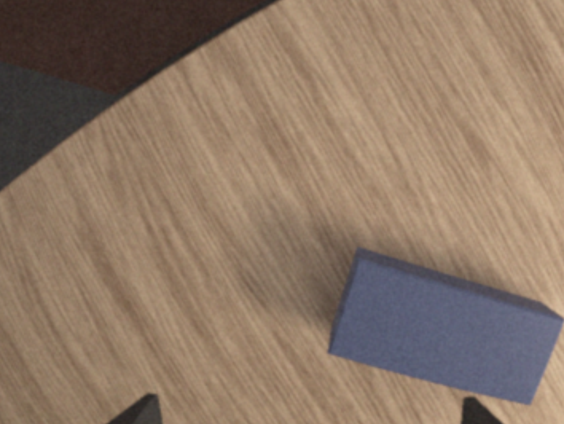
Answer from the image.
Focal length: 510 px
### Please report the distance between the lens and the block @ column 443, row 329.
23.9 centimeters.

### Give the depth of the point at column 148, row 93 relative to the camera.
29.0 centimeters.

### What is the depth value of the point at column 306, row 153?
28.0 centimeters.

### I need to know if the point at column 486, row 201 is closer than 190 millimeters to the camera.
No.

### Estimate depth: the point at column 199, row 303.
29.6 centimeters.

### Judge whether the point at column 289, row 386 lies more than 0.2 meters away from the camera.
Yes.

